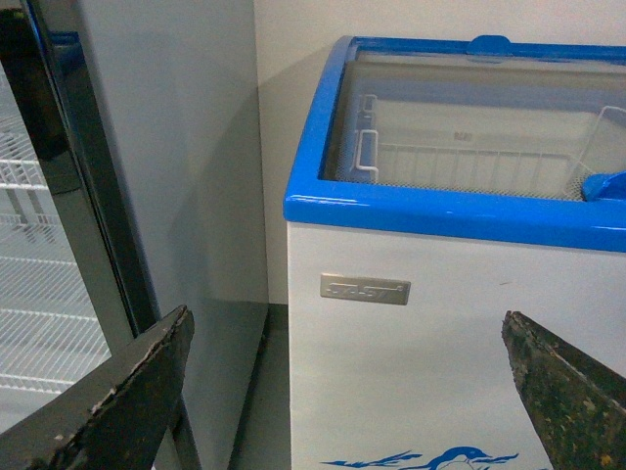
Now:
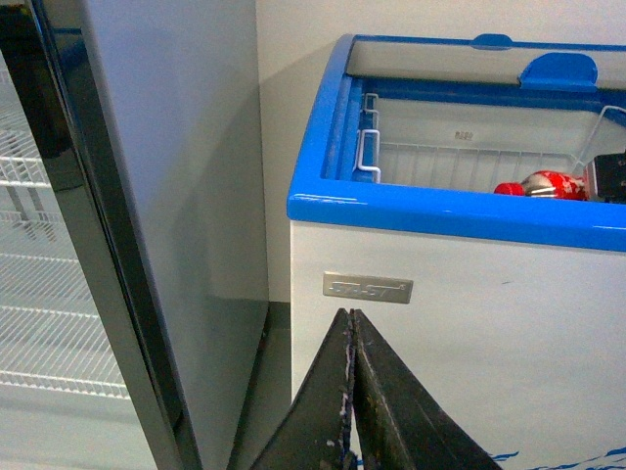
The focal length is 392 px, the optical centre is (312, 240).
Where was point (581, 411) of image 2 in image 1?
hidden
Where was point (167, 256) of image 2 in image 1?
[166, 258]
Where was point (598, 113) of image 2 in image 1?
[597, 113]
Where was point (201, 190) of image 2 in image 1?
[199, 192]
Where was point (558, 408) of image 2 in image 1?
hidden
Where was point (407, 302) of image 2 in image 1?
[405, 303]
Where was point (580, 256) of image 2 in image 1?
[579, 256]
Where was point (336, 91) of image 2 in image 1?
[335, 92]
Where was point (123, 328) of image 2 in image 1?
[121, 331]
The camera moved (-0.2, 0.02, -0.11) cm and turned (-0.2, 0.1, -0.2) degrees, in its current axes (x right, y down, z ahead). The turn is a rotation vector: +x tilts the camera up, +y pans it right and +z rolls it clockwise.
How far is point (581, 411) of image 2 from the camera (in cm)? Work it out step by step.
In image 1: hidden, so can't triangulate
Depth ≈ 37.1 cm
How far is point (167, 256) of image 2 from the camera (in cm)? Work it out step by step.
In image 1: (166, 258)
Lens distortion: small
Without the rotation = (166, 258) rotated by (0.2, -0.1, 0.2) degrees = (165, 256)
Parallax in x = 165 − 167 = -2 px, too small to triangulate
Depth ≈ 44.2 cm
